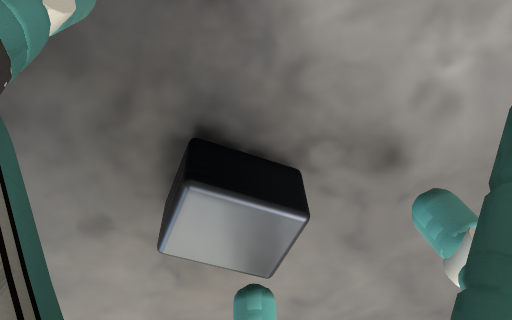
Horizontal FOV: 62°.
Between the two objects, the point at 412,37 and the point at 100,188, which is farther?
the point at 100,188

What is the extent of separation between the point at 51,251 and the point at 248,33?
0.138 m

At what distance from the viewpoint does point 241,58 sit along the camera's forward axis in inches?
5.75

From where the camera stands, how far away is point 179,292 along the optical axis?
0.719 feet

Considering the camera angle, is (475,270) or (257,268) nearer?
(475,270)

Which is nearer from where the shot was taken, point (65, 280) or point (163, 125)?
point (163, 125)

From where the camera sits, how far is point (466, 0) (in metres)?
0.138

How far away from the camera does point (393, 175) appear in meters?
0.179

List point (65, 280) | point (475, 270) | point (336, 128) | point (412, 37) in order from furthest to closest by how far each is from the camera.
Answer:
point (65, 280), point (336, 128), point (412, 37), point (475, 270)

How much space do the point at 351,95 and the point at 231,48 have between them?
4.7cm

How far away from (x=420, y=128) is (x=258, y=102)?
65 mm

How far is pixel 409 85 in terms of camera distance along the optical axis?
15.5cm

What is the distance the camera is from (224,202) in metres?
0.144

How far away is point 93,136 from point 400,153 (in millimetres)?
121

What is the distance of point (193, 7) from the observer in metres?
0.135

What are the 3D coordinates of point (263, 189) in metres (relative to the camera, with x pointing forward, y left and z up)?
(0.152, -0.003, -0.011)

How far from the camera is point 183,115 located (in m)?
0.158

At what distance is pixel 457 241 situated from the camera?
0.454ft

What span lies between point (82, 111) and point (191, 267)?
94 mm

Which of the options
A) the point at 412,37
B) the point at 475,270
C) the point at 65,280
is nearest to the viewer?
the point at 475,270

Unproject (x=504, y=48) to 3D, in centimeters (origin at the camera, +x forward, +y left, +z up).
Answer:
(14.8, -8.7, 3.9)

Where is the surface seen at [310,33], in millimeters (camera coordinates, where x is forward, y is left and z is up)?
(142, -18, 42)
